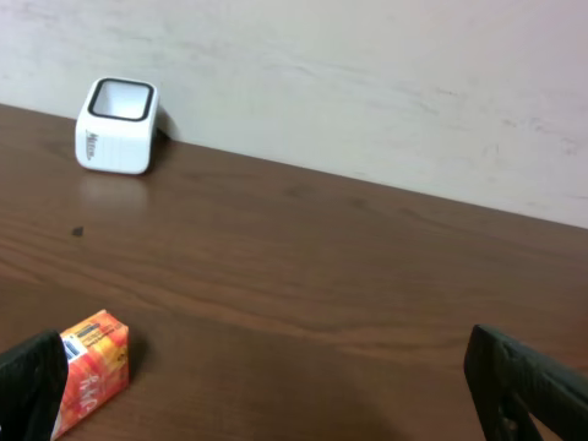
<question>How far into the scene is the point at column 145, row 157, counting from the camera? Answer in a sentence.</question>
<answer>Relative to the camera, the point at column 145, row 157 sits at a depth of 18.2 in.</answer>
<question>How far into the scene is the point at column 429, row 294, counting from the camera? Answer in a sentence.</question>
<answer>Relative to the camera, the point at column 429, row 294 sits at a depth of 15.8 in.</answer>
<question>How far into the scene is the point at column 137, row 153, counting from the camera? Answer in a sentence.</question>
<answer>Relative to the camera, the point at column 137, row 153 sits at a depth of 18.0 in.</answer>
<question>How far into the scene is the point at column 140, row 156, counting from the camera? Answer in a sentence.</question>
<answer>Relative to the camera, the point at column 140, row 156 sits at a depth of 18.1 in.</answer>
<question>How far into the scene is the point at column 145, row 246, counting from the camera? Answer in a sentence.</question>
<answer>Relative to the camera, the point at column 145, row 246 sits at a depth of 14.5 in.</answer>
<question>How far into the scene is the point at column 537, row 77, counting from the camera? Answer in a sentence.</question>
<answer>Relative to the camera, the point at column 537, row 77 sits at a depth of 21.1 in.</answer>
